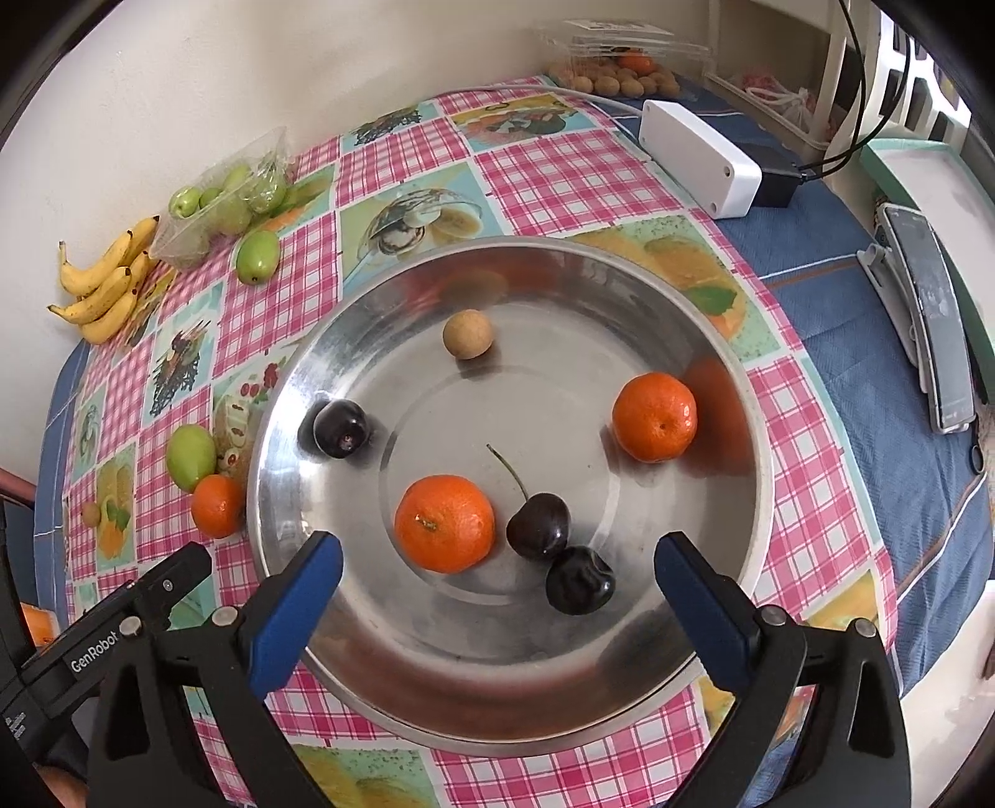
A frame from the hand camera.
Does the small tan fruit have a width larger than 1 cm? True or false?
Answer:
true
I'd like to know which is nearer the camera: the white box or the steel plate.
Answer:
the steel plate
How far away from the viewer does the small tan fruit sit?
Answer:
around 17.8 cm
